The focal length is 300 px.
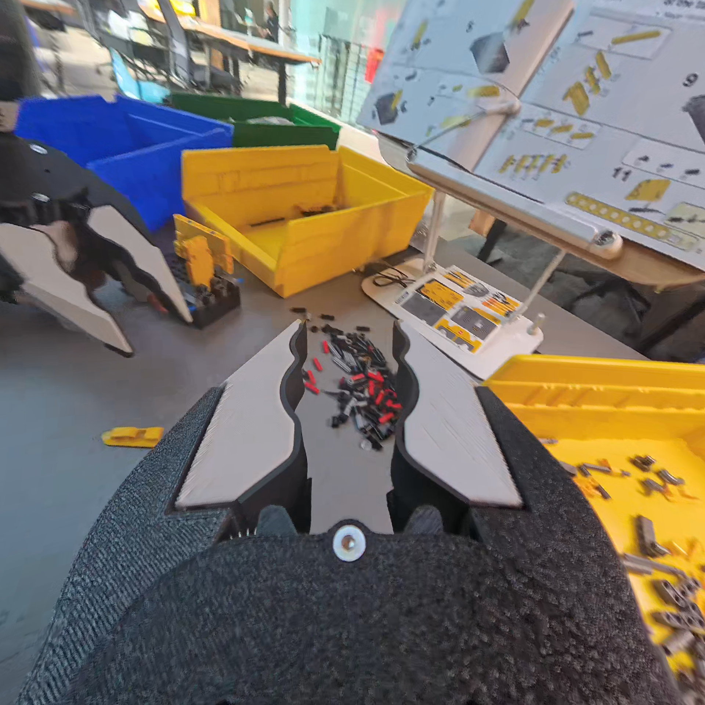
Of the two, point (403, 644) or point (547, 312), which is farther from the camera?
point (547, 312)

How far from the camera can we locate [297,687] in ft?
0.123

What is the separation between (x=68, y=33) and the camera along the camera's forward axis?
12.339ft

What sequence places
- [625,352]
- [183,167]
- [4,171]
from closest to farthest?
[4,171], [183,167], [625,352]

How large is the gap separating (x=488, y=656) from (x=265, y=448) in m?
0.055

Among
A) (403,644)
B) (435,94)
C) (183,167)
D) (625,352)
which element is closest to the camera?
(403,644)

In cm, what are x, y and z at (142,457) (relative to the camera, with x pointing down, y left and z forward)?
(7.6, 15.1, 21.3)

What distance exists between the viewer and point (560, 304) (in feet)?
6.302

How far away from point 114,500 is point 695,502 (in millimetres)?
424

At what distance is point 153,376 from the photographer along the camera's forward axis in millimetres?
261

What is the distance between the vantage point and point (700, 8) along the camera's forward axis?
0.198 m

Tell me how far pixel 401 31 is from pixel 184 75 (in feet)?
11.726

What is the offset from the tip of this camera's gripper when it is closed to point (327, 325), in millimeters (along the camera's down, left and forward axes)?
(-16, 28, 185)

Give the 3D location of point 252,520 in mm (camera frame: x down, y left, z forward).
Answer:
(37, 22, 65)

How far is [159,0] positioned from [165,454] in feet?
13.033

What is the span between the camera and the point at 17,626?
0.149 m

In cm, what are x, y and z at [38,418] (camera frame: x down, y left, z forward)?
(4.9, 23.2, 21.9)

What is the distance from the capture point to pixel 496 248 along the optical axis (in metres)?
2.364

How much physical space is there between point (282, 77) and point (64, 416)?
3620 mm

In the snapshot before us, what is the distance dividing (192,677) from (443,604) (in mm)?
35

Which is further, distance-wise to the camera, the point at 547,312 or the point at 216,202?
the point at 547,312

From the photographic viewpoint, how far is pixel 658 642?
0.188m

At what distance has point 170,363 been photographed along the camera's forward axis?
27.3 centimetres

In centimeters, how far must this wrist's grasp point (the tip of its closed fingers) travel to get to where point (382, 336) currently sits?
20.2

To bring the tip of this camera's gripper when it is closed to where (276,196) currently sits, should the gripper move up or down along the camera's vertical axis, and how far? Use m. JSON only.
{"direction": "up", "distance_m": 0.240}

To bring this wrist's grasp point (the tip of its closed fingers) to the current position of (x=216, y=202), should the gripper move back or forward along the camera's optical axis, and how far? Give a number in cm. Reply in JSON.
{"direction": "forward", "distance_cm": 26.9}
